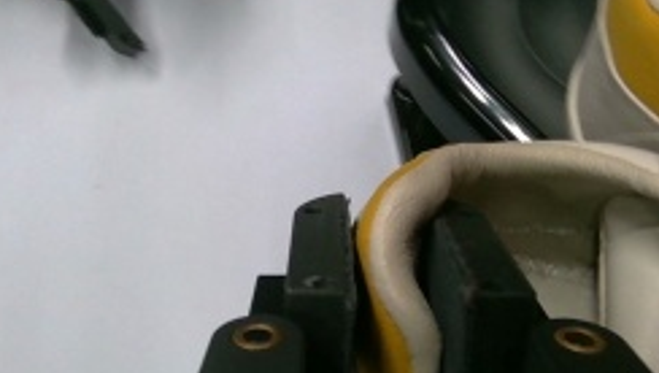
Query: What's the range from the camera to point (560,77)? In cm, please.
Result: The depth is 19.4 centimetres.
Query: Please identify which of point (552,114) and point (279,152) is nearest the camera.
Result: The closer one is point (552,114).
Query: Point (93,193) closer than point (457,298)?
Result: no
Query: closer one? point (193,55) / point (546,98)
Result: It's point (546,98).
